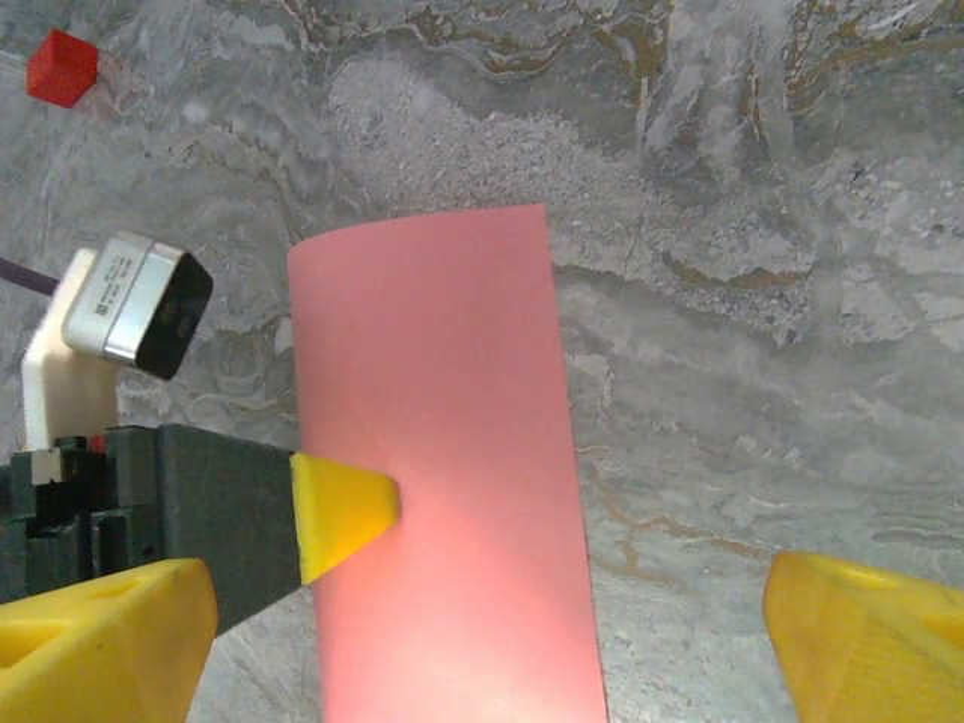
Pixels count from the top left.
The along-axis distance from the fingertips to the pink paper sheet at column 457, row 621 works out to 7.6 centimeters.
With respect to the gripper tips, the lateral displacement of the pink paper sheet is 1.0 centimeters left.
In image space, the end effector points at the pink paper sheet after moving down.
